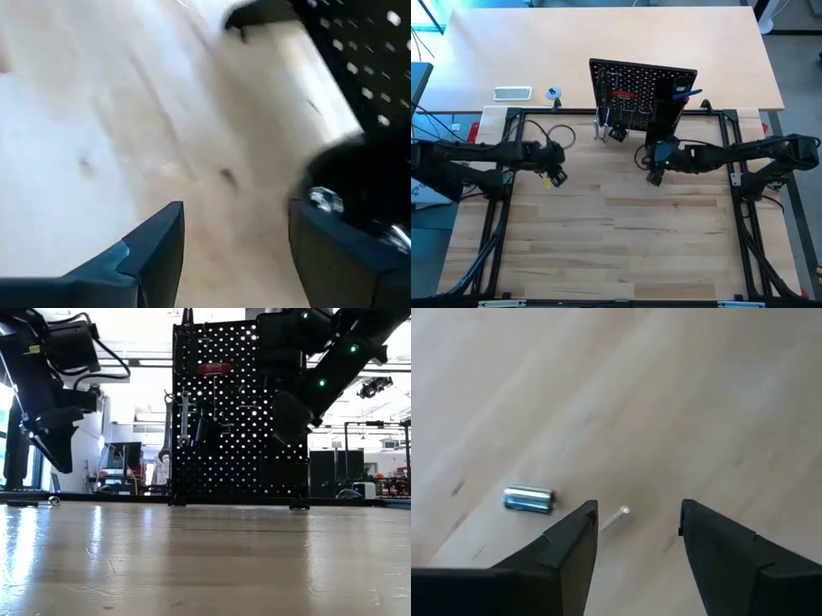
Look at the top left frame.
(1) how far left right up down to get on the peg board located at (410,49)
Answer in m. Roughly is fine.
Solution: 0.12 m to the right; 0.06 m up
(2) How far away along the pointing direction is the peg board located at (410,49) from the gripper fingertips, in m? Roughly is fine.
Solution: 0.11 m
